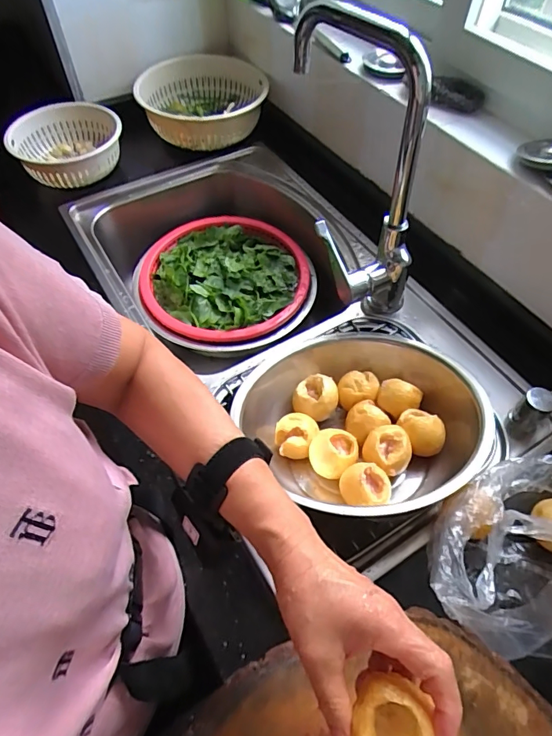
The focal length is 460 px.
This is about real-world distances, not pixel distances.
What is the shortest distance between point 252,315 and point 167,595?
52.0 centimetres

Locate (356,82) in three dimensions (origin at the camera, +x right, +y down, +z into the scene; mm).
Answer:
(136, -484, 778)

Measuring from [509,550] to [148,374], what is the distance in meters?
0.44

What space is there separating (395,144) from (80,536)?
806 millimetres

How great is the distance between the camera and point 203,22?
38.76 inches

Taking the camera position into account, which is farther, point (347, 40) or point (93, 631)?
point (347, 40)

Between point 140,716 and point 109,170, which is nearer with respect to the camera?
point 140,716

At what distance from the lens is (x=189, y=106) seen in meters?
1.05

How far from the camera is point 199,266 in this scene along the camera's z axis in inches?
34.96

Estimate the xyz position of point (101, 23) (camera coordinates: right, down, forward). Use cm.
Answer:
(-35.9, -71.1, 94.5)

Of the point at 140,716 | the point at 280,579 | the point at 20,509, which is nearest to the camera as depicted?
the point at 20,509

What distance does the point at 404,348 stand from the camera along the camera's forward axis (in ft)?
2.22

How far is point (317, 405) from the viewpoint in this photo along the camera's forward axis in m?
0.65

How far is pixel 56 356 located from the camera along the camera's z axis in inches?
11.26

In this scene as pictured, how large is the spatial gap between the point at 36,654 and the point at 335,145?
1016 mm

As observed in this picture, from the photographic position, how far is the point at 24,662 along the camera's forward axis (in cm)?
20.7

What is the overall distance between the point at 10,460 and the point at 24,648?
0.09 meters

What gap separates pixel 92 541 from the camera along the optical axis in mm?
237

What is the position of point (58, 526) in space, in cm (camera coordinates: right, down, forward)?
(-10.5, 7.7, 22.1)

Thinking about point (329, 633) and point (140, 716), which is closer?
point (329, 633)

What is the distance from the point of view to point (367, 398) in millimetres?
651

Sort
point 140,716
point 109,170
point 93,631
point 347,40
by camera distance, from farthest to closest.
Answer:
point 109,170
point 347,40
point 140,716
point 93,631

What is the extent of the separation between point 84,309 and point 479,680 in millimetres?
441
